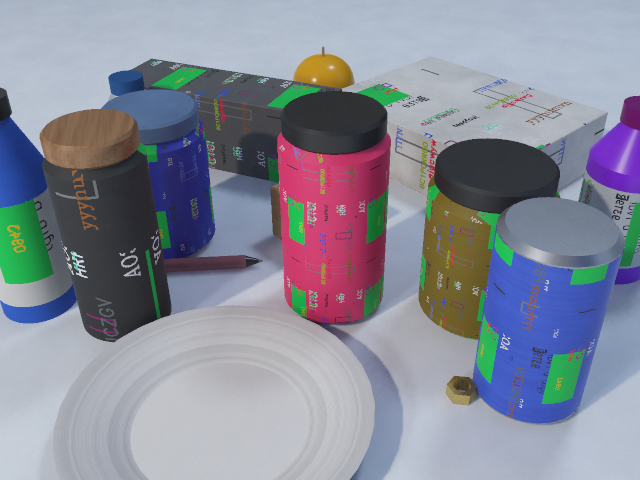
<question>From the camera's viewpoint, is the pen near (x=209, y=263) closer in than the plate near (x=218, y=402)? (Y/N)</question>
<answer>N</answer>
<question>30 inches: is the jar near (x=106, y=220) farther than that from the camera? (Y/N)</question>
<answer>N</answer>
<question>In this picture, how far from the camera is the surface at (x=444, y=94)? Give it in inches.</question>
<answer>27.1 inches</answer>
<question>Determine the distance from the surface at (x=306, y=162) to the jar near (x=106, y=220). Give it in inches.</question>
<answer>4.9 inches</answer>
